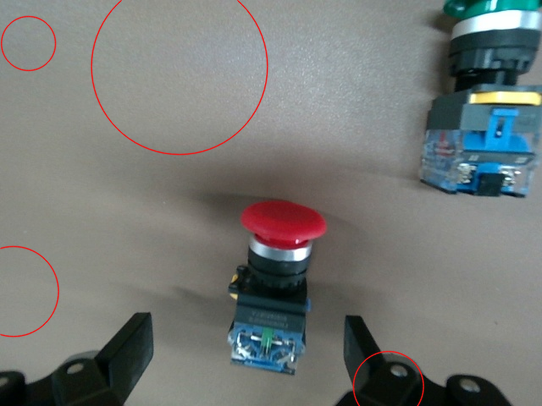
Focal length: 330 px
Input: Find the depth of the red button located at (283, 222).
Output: Looking through the camera, the red button located at (283, 222) is about 14.3 cm away.
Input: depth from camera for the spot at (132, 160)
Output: The depth at the spot at (132, 160) is 16.8 cm.
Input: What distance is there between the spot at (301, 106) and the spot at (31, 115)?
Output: Between the spot at (301, 106) and the spot at (31, 115), the distance is 13.9 cm.
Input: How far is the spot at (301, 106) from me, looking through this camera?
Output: The picture puts the spot at (301, 106) at a depth of 15.5 cm.
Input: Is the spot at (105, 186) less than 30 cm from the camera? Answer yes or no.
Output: Yes
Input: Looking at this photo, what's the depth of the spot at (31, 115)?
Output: From the look of it, the spot at (31, 115) is 16.8 cm from the camera.
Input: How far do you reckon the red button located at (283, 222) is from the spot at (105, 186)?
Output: The red button located at (283, 222) and the spot at (105, 186) are 10.0 cm apart.
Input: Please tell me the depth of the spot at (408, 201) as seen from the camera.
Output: The camera is separated from the spot at (408, 201) by 16.1 cm.
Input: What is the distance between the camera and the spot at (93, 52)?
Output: The spot at (93, 52) appears at a camera distance of 15.8 cm.
